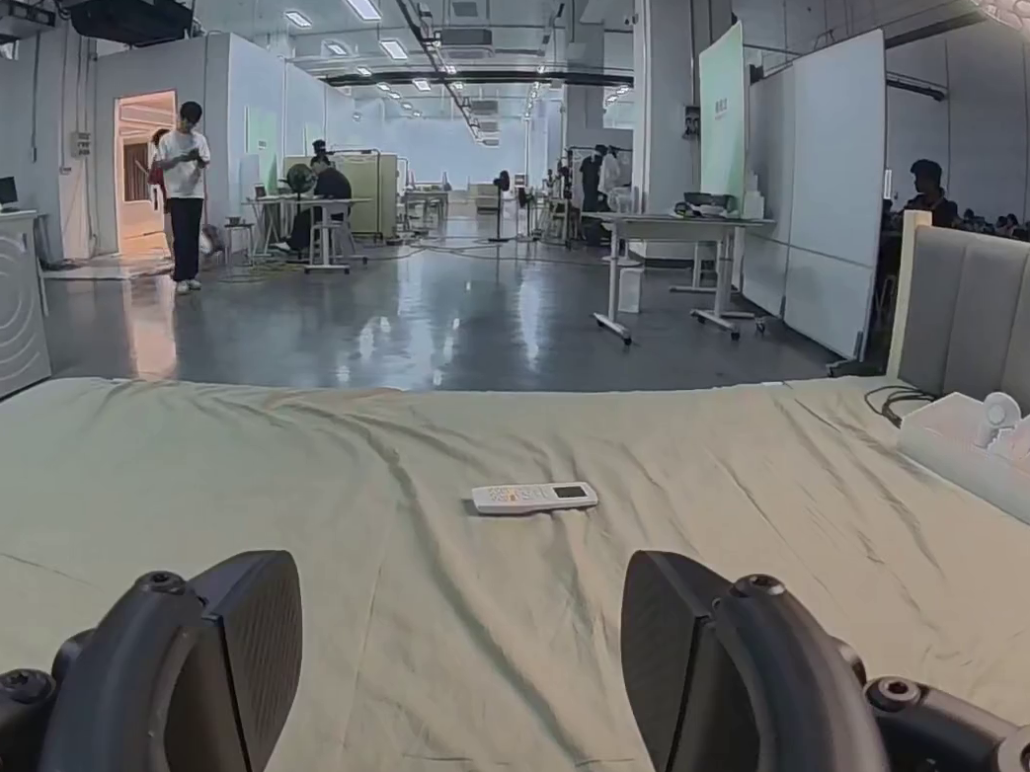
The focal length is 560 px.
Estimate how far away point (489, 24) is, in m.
7.093
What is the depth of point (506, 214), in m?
6.743
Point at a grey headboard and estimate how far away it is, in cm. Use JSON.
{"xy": [961, 335], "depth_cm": 83.6}
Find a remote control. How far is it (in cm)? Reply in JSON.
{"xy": [494, 498], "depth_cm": 67.4}
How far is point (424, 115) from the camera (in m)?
6.964
